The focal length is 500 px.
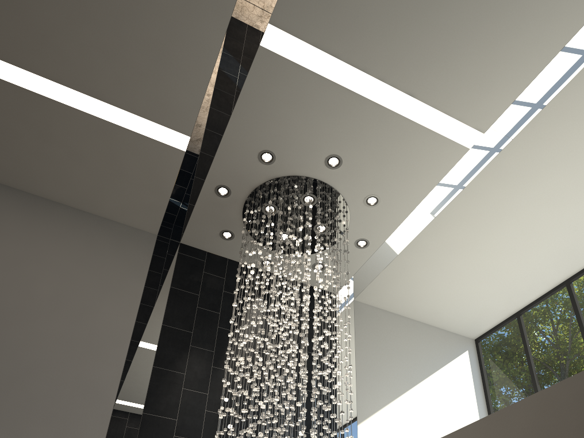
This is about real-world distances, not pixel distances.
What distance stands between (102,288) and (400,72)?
3840 millimetres

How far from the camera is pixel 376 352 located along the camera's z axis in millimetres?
6821

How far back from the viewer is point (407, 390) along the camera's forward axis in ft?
21.7

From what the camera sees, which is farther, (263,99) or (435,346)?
(435,346)

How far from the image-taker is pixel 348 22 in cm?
462

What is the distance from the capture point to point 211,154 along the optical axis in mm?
5608

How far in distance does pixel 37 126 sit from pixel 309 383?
4.14 meters

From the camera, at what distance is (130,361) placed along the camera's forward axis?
5.20 m

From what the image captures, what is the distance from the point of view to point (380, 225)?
20.4ft

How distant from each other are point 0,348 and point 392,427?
183 inches

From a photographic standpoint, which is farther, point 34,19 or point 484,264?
point 484,264

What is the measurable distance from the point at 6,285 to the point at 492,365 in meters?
6.65

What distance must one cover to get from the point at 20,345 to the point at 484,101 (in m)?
5.10

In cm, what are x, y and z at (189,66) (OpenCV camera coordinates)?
(-93, -134, 495)

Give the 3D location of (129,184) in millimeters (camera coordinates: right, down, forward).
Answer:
(-1866, -373, 5949)

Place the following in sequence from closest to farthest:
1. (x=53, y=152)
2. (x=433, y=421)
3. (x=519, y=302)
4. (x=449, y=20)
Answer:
(x=449, y=20) → (x=53, y=152) → (x=433, y=421) → (x=519, y=302)

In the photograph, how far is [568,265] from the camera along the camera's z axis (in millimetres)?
6564

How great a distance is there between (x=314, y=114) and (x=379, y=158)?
86 centimetres

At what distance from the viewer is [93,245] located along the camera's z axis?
6.00 m

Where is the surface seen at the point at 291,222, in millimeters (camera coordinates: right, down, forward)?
(-3, 47, 6234)

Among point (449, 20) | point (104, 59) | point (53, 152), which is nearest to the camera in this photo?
point (449, 20)

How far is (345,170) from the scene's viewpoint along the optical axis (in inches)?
223
